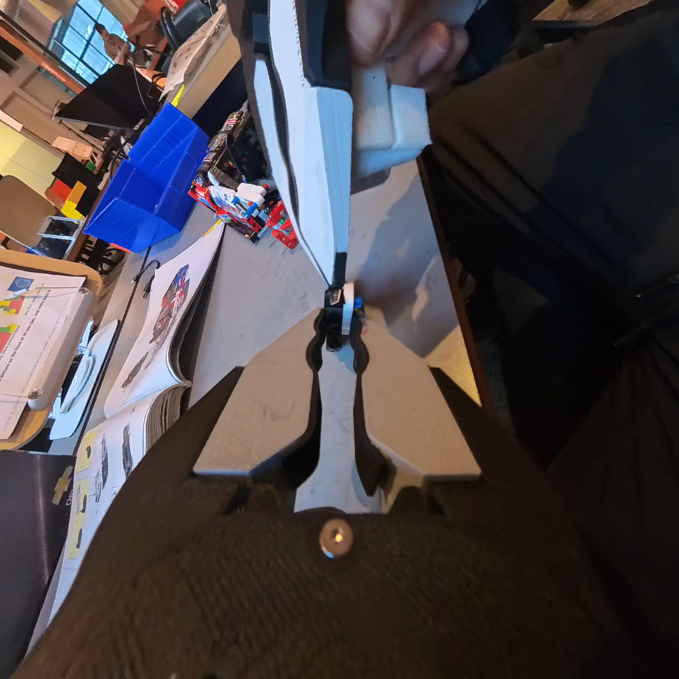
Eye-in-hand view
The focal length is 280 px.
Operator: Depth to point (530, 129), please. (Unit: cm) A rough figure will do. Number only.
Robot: 24
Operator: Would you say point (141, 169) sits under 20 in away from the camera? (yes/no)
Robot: no
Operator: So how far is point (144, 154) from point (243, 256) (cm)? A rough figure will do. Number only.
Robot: 55
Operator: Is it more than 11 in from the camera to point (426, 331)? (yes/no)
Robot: no
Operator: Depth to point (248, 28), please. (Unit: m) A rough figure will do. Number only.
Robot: 0.12
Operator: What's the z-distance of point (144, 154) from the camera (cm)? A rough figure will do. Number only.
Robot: 64
